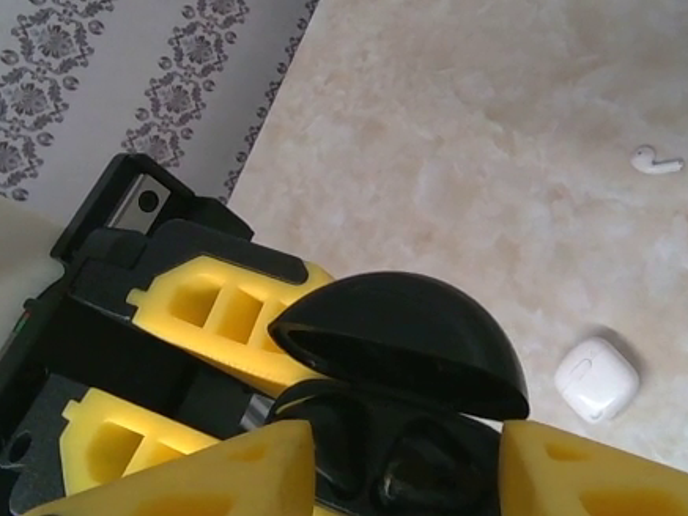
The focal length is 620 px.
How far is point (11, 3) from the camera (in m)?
0.55
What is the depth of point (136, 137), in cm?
66.1
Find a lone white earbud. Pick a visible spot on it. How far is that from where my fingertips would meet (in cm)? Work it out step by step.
Where the fingertips would meet: pixel (407, 451), depth ≈ 9.3 cm
Lone white earbud: pixel (652, 165), depth ≈ 40.8 cm
Ahead = object depth - fingertip depth = 40.8 - 9.3 = 31.5 cm
Right of the fingertips ≈ 16.4 cm
Down from the fingertips ≈ -6.9 cm
Straight-line distance = sqrt(ahead^2 + right^2 + down^2) = sqrt(31.5^2 + 16.4^2 + (-6.9)^2) = 36.2 cm
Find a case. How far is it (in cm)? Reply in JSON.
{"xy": [427, 463], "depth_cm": 9.6}
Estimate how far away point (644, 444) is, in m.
0.37
